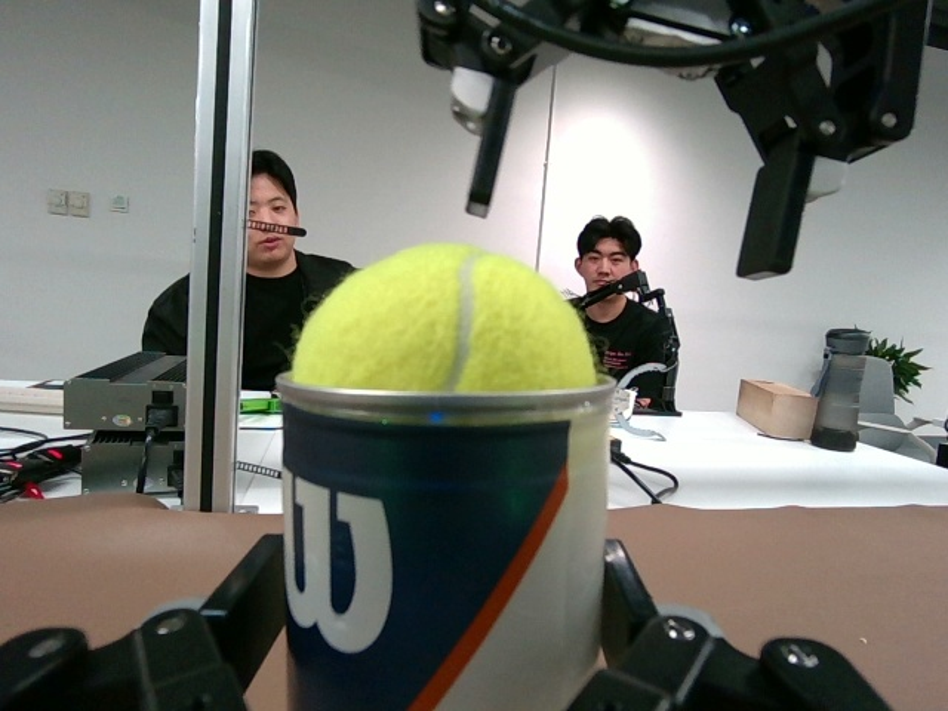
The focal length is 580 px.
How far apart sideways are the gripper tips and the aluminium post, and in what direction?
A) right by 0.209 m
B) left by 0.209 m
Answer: B
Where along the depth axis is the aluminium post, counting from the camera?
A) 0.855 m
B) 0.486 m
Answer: B
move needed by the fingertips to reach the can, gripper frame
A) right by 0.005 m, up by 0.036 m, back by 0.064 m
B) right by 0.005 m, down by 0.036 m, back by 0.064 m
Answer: A
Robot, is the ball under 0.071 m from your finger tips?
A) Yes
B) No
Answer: B
